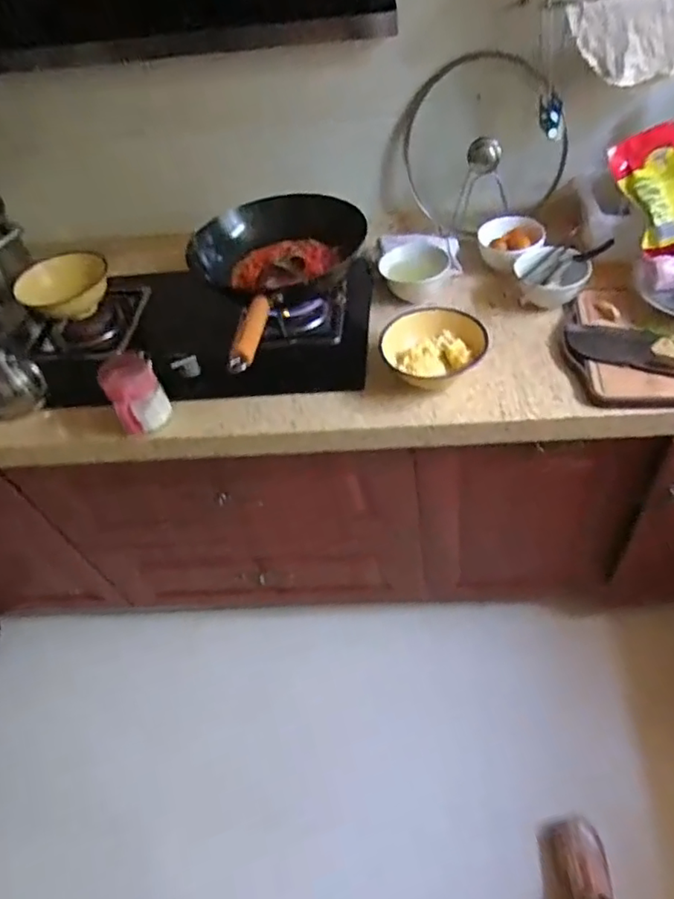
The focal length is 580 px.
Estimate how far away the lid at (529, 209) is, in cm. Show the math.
Endpoints: (461, 54), (461, 232)
True size ≈ 33.4 cm
Size in the image = 232 - 54 = 178 px
Depth = focal length × true size / size in the image = 580 × 33.4 / 178 = 108.8 cm
